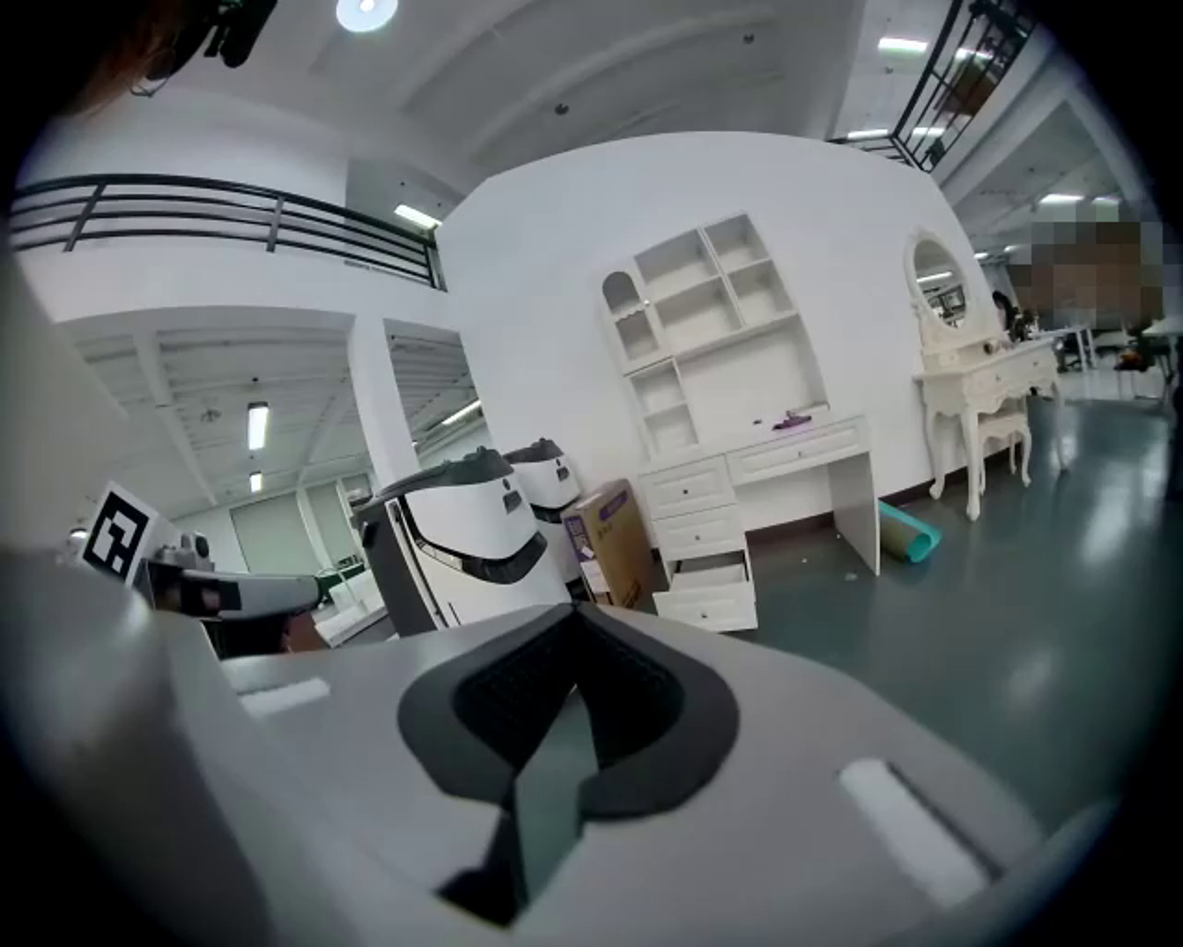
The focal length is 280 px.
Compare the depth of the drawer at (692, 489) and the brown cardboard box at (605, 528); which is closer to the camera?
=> Going with the drawer.
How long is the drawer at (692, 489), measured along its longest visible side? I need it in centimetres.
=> Around 35cm long.
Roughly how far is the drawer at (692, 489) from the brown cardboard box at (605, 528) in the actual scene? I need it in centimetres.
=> Somewhere around 48cm.
